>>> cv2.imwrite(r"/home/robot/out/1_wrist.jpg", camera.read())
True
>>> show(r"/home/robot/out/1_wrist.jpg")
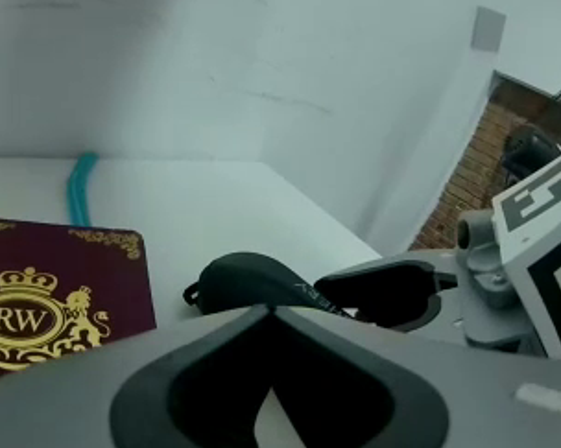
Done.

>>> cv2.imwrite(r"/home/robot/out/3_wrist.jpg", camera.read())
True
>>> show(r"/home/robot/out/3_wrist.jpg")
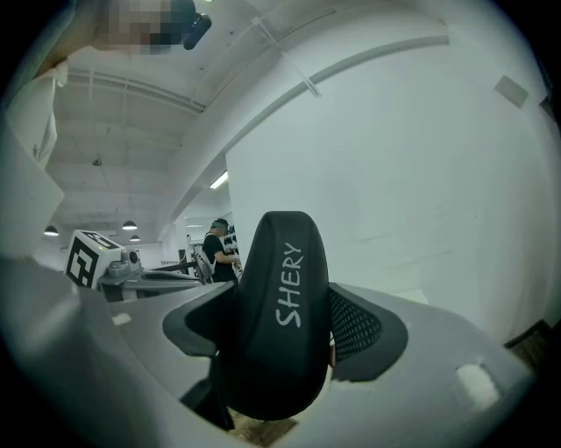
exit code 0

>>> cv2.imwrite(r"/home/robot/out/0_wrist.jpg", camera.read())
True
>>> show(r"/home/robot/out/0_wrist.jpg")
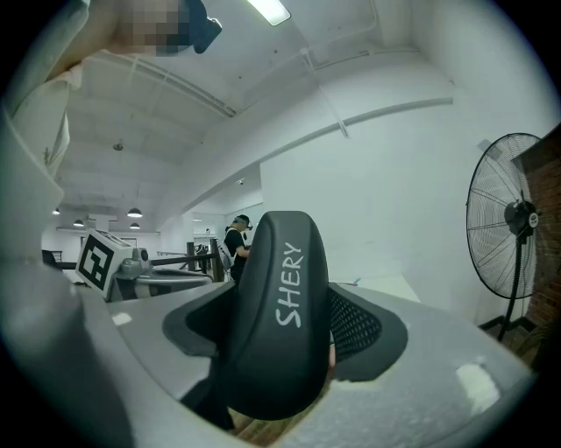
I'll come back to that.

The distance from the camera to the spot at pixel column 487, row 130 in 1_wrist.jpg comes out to 49 in.
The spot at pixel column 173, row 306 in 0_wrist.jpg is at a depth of 2 in.
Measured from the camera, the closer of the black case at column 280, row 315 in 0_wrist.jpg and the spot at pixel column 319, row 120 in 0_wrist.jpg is the black case at column 280, row 315 in 0_wrist.jpg.
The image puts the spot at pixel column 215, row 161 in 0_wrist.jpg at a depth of 79 in.
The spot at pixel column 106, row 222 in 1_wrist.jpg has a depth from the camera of 10 in.
